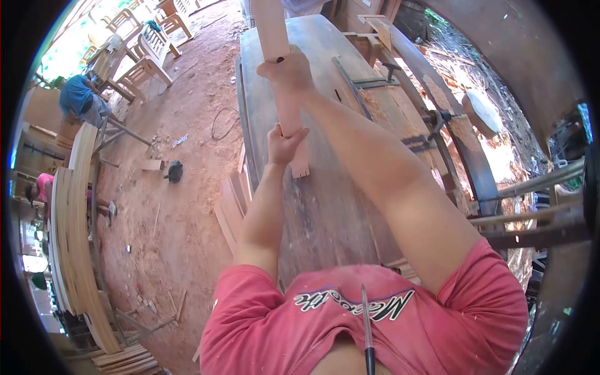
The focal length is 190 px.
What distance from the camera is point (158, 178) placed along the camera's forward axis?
150.4 cm

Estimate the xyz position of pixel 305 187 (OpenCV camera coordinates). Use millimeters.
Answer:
(3, -7, 624)

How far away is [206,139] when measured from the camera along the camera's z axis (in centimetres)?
156.3

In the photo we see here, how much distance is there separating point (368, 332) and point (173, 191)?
1871mm

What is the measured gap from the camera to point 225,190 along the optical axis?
1.374m

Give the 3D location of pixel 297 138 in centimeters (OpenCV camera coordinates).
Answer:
(-1.8, -12.6, 46.4)

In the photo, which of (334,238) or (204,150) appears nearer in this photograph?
(334,238)

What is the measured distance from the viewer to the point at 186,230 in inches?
56.15

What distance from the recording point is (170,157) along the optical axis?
1559mm

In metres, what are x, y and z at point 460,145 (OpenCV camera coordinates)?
(0.836, -0.235, 0.760)

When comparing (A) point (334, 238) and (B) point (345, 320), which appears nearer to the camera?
(B) point (345, 320)

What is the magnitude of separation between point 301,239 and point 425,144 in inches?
22.94

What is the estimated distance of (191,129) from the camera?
5.292 feet

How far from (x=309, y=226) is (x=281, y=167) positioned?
21.5 cm

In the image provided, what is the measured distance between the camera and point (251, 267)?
296 mm

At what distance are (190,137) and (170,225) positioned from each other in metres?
0.859

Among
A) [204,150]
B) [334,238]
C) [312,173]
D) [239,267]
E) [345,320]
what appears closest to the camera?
[345,320]

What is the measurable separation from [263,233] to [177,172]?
1597 millimetres

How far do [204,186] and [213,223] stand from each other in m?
0.334

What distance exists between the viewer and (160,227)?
1411mm

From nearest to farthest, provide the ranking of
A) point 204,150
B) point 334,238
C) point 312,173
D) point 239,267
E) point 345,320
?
point 345,320
point 239,267
point 334,238
point 312,173
point 204,150

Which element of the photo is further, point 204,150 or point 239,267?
point 204,150

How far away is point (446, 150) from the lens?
0.767 meters
